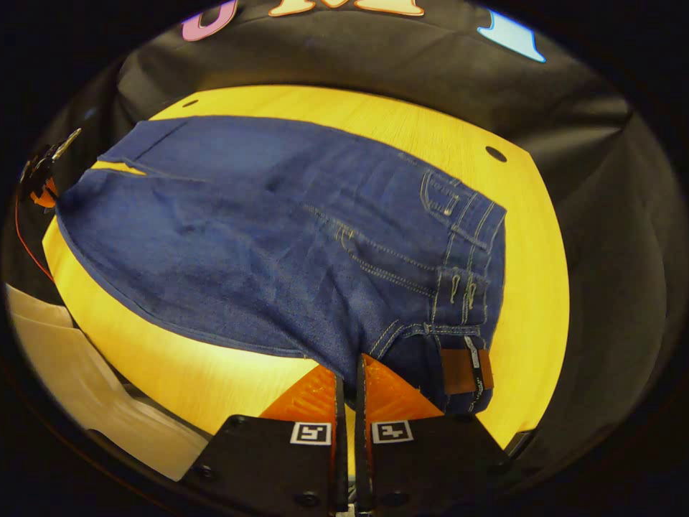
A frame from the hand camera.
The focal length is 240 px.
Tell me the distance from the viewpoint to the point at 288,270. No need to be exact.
20 cm

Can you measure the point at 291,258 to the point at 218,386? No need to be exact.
16 cm

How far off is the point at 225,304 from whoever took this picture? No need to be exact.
19 cm

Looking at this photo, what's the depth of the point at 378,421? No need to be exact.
7 cm

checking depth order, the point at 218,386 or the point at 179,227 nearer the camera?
the point at 218,386

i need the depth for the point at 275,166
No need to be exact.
28 cm

